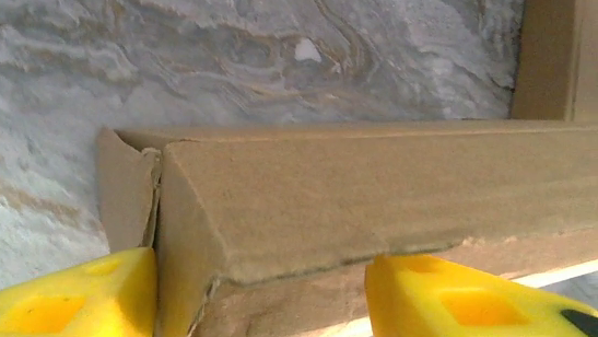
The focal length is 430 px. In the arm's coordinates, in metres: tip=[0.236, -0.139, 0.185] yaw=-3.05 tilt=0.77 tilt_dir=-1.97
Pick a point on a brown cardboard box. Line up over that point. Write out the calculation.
Brown cardboard box: pixel (276, 217)
Spot straight below the gripper: (259, 269)
Error right in the picture ≈ 0.000 m
Error up in the picture ≈ 0.011 m
Picture right, in the arm's axes = (cos(yaw), sin(yaw)) = (cos(-3.05), sin(-3.05)) = (-0.996, -0.091)
Picture up, in the arm's axes = (-sin(yaw), cos(yaw)) = (0.091, -0.996)
Move = error right · picture right + error up · picture up = 0.000 · (-0.996, -0.091) + 0.011 · (0.091, -0.996) = (0.001, -0.011) m
Target = tip + move = (0.236, -0.139) + (0.001, -0.011) = (0.237, -0.150) m
Distance to move = √(0.001² + (-0.011)²) = 0.011 m
Already lined up (within 0.02 m)? 0.011 < 0.02, so yes
